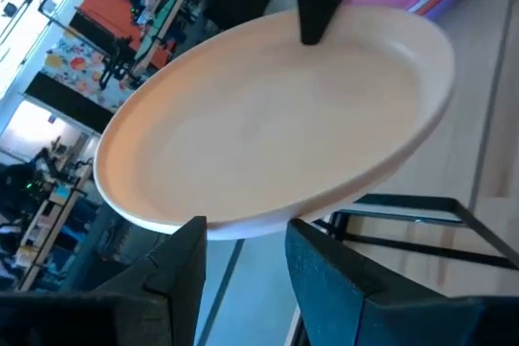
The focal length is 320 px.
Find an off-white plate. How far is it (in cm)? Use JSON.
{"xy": [274, 122], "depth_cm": 18.1}
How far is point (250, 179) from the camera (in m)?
0.153
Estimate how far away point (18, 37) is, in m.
3.743
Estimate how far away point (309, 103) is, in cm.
18.0
